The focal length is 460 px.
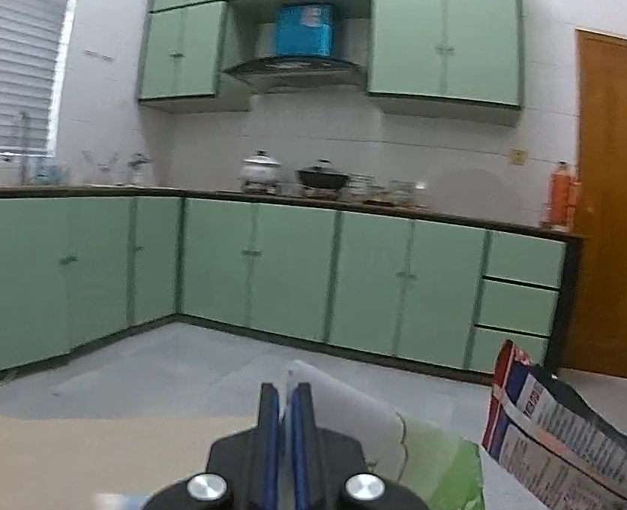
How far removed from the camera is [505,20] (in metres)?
2.042

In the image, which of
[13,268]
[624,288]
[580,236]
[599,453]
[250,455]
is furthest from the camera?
[624,288]

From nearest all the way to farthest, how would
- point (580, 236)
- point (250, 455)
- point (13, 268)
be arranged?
1. point (250, 455)
2. point (13, 268)
3. point (580, 236)

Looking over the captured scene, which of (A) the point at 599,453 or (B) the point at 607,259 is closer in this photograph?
(A) the point at 599,453

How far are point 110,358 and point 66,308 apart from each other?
32.7 centimetres

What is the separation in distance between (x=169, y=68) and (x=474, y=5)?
189.5 cm

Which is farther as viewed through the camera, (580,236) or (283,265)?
(283,265)

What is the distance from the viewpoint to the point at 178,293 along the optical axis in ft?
8.874

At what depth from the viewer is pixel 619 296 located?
2385 mm

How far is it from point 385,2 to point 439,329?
1.749m

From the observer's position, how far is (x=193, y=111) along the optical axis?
3104 millimetres

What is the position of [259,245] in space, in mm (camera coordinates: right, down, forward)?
(-293, -50, 2497)

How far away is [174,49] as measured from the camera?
2.713 m

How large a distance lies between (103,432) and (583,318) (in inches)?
108.43

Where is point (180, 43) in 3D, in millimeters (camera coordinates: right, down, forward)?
(-838, -1379, 2690)

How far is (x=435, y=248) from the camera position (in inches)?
85.55

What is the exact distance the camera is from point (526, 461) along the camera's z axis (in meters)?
0.235

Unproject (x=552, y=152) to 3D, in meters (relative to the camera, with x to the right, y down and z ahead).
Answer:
(1.432, -0.631, 2.463)

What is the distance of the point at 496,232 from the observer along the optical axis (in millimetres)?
2063

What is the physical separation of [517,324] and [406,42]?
60.24 inches

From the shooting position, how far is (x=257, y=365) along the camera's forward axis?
84.11 inches

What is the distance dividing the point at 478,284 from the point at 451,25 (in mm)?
1335

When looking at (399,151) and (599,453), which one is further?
(399,151)
